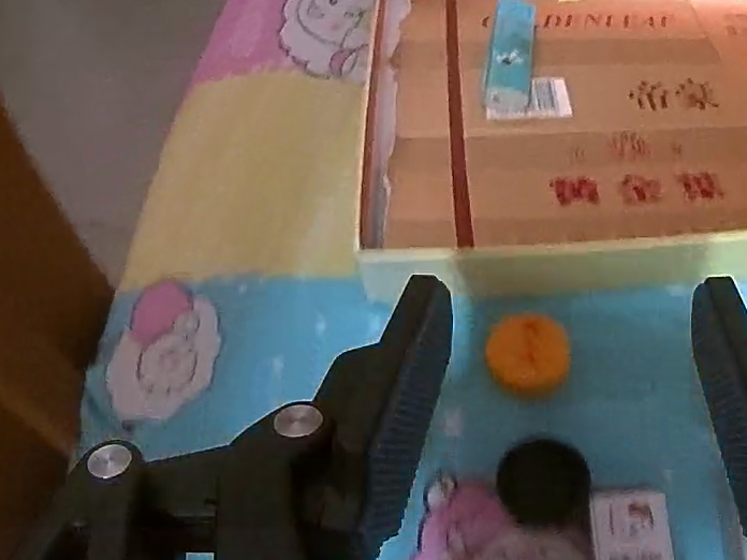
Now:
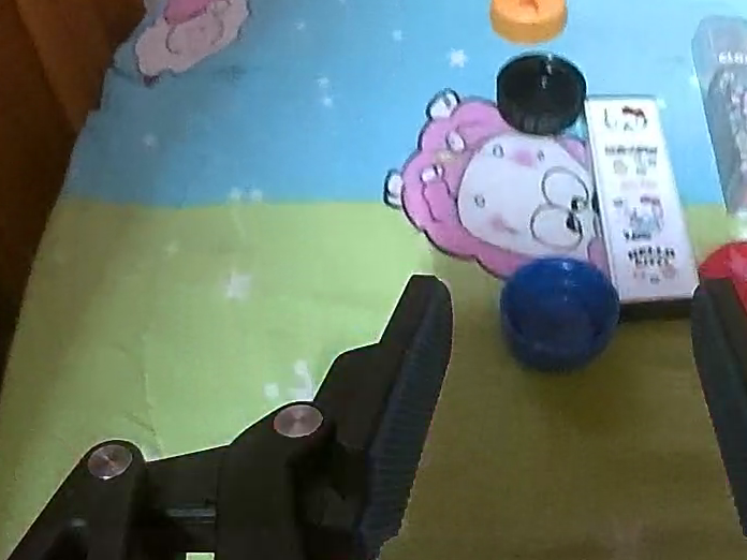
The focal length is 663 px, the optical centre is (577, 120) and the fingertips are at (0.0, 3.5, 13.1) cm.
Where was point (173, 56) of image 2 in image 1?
[147, 396]
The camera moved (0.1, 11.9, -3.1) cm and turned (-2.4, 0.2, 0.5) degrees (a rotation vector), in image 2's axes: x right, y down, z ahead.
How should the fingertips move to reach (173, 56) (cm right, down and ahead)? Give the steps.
Match in image 1: (147, 396)
Lens distortion: too large to triangulate
Depth ≈ 22.2 cm
Right of the camera ≈ -15.7 cm
Down from the camera ≈ -2.5 cm
From the fingertips = (right, down, depth) − fingertips = (-15.7, -2.5, 22.2) − (0.0, 3.5, 13.1) = (-15.7, -6.0, 9.1) cm
Between the fingers? no
